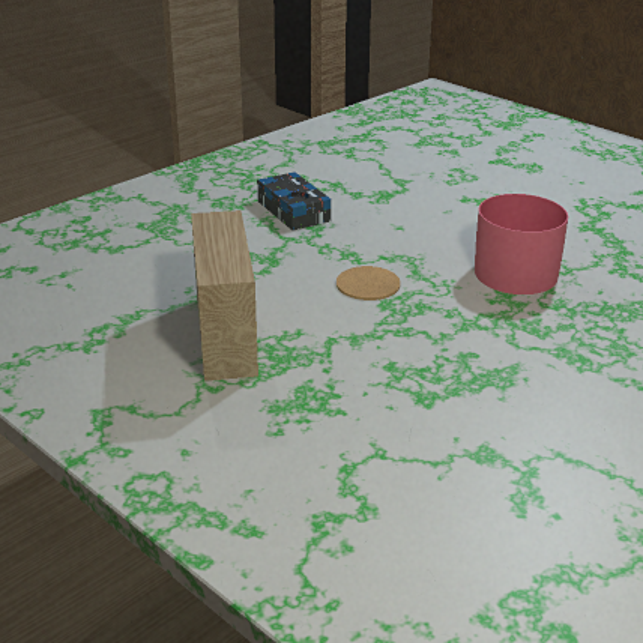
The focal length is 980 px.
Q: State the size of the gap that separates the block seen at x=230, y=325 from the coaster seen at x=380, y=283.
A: 124 mm
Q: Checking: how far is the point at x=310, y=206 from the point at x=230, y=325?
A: 404 mm
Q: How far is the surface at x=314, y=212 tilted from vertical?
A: 0 degrees
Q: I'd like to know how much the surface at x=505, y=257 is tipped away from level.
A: 89 degrees
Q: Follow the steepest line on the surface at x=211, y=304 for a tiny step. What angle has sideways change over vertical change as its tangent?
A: 0 degrees
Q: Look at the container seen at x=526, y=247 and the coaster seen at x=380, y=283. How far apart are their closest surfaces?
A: 108 mm
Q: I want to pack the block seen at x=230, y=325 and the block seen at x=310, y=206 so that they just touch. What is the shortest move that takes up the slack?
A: 202 mm
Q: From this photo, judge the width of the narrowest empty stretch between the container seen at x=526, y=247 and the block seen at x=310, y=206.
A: 243 mm
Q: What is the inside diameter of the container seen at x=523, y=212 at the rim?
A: 116 mm
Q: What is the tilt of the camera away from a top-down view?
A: 58 degrees
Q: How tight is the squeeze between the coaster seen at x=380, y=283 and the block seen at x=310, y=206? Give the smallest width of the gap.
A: 147 mm
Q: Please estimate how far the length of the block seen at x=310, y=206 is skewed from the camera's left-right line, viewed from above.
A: 61 degrees
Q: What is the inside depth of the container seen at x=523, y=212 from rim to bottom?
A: 91 mm
